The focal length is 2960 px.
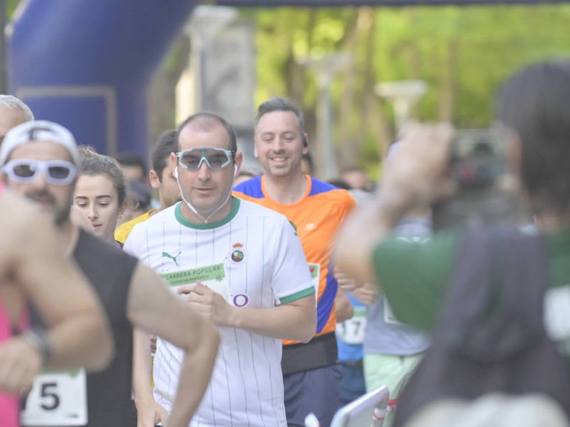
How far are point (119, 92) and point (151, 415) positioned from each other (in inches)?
642

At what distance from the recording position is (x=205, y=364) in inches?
312

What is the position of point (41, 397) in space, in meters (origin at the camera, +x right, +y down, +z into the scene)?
(-0.66, 0.50, 8.02)

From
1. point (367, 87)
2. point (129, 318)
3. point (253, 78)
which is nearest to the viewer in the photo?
point (129, 318)

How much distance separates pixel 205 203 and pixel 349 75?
66.4m

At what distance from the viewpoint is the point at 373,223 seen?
5.68 metres

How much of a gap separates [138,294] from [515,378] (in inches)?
109

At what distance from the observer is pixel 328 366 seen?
45.5 ft

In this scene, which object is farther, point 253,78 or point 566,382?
point 253,78

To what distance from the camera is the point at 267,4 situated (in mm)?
27956

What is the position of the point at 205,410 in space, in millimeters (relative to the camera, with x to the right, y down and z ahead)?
(-303, 753, 11281)

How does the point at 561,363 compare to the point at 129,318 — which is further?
the point at 129,318

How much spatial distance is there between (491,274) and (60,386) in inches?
112

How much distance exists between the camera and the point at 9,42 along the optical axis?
86.7 feet

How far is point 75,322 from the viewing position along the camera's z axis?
6.33 meters

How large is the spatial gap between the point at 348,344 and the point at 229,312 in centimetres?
833

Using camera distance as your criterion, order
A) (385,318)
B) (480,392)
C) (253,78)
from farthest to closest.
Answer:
(253,78), (385,318), (480,392)

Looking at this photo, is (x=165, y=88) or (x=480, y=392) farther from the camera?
(x=165, y=88)

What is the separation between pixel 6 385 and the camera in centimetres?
595

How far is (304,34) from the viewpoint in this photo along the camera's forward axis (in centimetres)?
7142

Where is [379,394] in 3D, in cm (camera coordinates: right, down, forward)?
(32, 61, 1005)

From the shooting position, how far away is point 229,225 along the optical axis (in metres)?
11.6

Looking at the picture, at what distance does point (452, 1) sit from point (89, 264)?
65.7 feet
